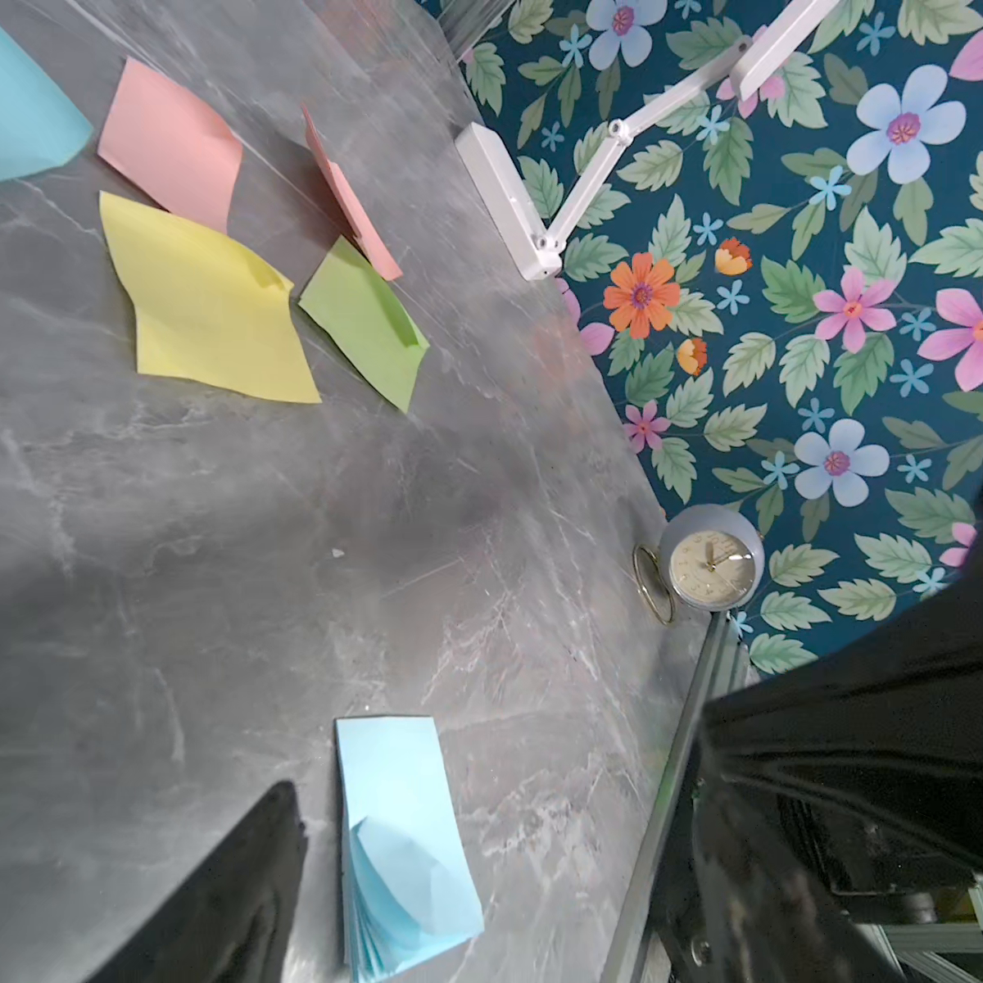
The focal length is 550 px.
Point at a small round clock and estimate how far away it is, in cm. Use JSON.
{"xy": [708, 561], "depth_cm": 47.8}
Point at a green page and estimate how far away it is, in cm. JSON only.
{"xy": [347, 298], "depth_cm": 29.9}
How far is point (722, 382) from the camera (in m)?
0.630
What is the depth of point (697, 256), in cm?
61.2
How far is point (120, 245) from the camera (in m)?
0.203
